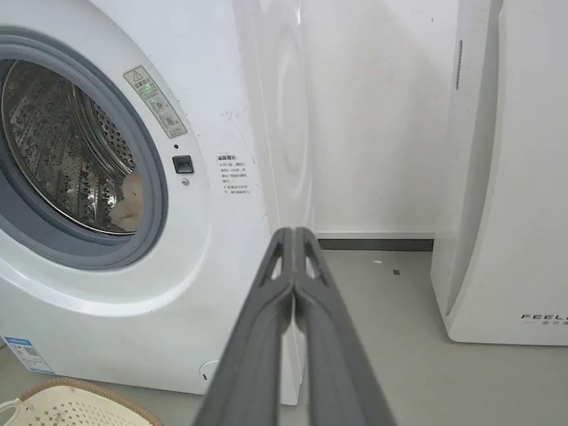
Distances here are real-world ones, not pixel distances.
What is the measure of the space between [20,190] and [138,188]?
19.9cm

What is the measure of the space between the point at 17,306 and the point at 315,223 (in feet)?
2.246

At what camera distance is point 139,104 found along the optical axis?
361 mm

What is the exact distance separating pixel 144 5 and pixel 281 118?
21.8 cm

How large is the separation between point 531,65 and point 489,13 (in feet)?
0.281

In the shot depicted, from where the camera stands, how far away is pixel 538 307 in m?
0.558

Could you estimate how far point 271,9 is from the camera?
1.367ft

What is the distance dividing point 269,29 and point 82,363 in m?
0.695

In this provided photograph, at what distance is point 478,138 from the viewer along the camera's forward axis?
47.9cm

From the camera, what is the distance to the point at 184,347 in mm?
532

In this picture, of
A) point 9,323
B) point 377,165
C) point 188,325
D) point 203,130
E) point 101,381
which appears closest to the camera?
point 203,130

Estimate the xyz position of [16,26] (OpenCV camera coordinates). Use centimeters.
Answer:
(-29.6, -20.6, 34.7)

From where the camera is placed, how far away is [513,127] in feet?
1.385

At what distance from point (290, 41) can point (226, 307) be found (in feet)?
1.486

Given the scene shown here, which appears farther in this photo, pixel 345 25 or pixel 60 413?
pixel 345 25

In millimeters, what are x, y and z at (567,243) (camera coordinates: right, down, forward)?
(442, 47, 483)

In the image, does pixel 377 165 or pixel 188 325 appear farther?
pixel 377 165

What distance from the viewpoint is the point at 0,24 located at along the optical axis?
0.347 metres

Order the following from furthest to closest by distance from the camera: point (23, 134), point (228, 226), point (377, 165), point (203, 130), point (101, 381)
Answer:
point (377, 165), point (101, 381), point (23, 134), point (228, 226), point (203, 130)

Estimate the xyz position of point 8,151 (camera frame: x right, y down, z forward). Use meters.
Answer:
(-0.462, -0.103, 0.531)

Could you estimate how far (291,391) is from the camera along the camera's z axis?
540 mm

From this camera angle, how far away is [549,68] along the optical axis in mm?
384
